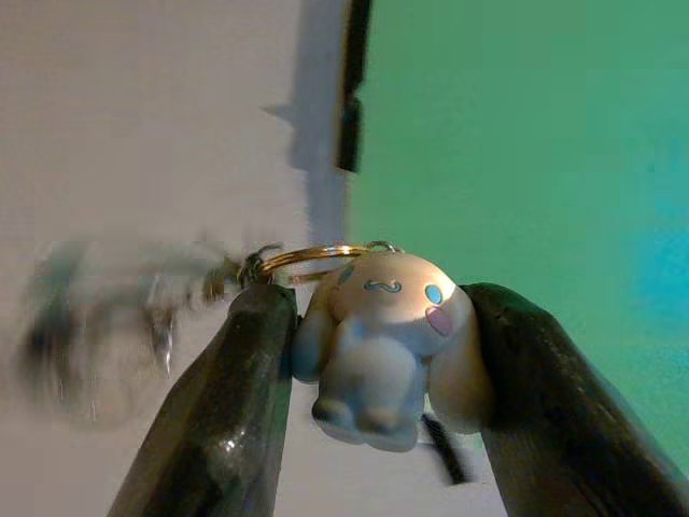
In camera coordinates, the white plush bunny keychain at x=377, y=345 has a depth of 3.1 inches.
Of the point at x=374, y=83 and the point at x=416, y=418, the camera is closer to the point at x=416, y=418.
Seen from the camera, the point at x=460, y=428 lies at a depth of 3.3 inches.
A string stretched from the point at x=550, y=336 to the white plush bunny keychain at x=377, y=345 would measure 1.2 inches.
Comparing how far the point at x=553, y=379 and the point at x=379, y=172 are from the camera, the nearer is the point at x=553, y=379.
From the look of it, the point at x=550, y=336 is 2.8 inches from the camera.
The estimated depth of the point at x=368, y=360 from the camera is 3.1 inches.
